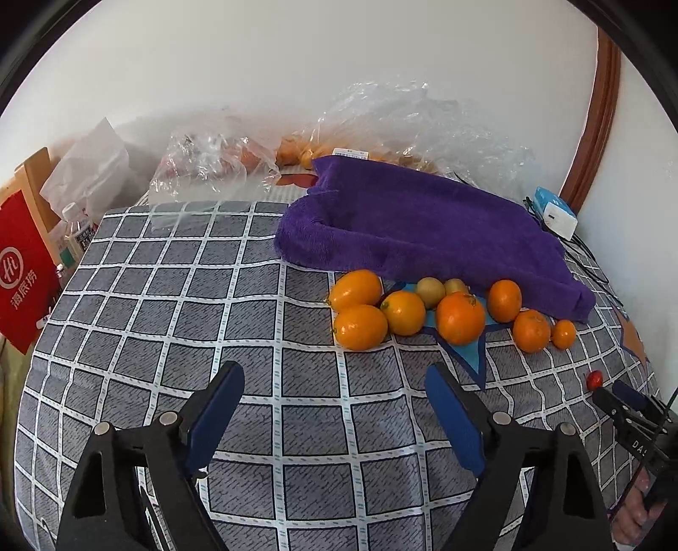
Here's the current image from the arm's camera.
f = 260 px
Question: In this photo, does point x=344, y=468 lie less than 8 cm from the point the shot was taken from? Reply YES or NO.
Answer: NO

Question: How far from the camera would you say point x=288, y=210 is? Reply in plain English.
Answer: Estimated at 21.7 cm.

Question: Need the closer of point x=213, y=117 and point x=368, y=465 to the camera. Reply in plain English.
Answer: Point x=368, y=465 is closer to the camera.

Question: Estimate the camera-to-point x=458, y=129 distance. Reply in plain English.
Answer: It's 37.4 cm away.

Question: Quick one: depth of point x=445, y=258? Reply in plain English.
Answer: Around 20.9 cm.

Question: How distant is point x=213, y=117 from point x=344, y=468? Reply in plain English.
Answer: Roughly 56.2 cm in a straight line.

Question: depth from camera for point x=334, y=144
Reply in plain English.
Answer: Approximately 37.5 cm.

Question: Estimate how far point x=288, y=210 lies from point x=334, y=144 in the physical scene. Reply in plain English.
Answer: roughly 23.6 cm

